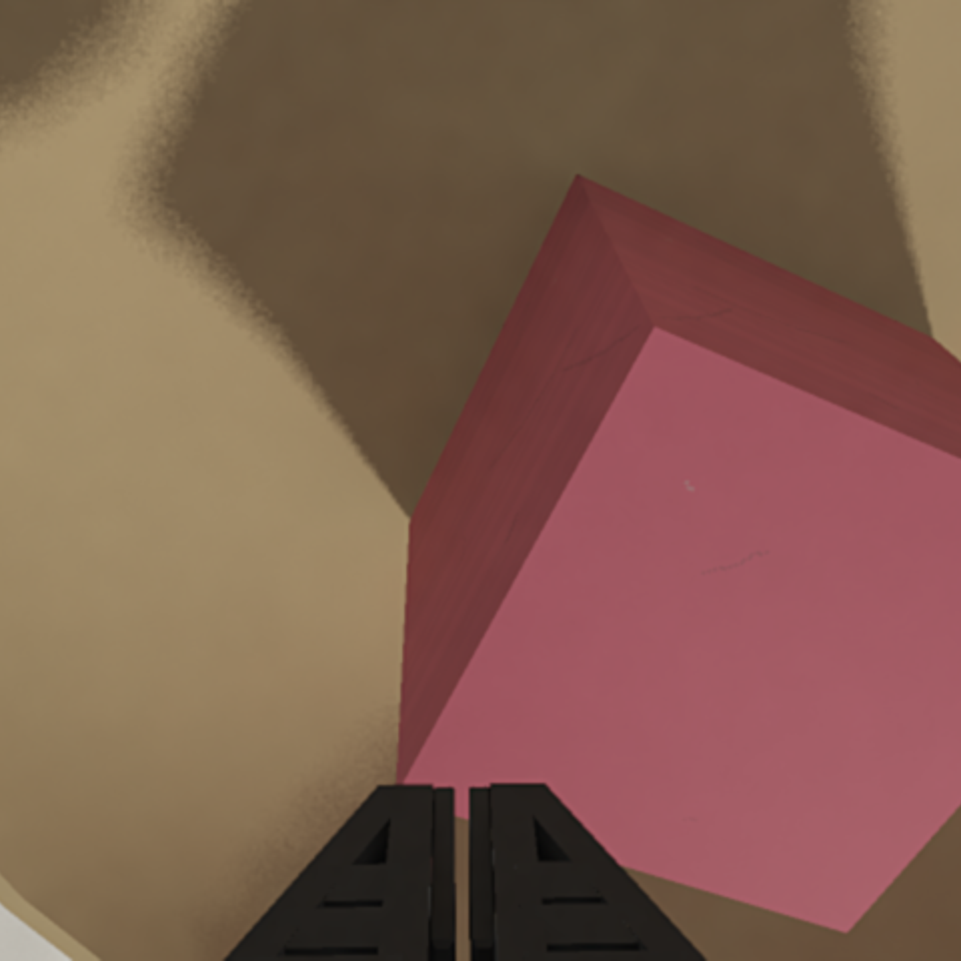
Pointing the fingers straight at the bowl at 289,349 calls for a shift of 0.02 metres left and 0.02 metres up.
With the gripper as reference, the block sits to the right.
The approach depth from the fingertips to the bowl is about 0.07 metres.
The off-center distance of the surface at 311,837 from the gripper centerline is 0.02 metres left.
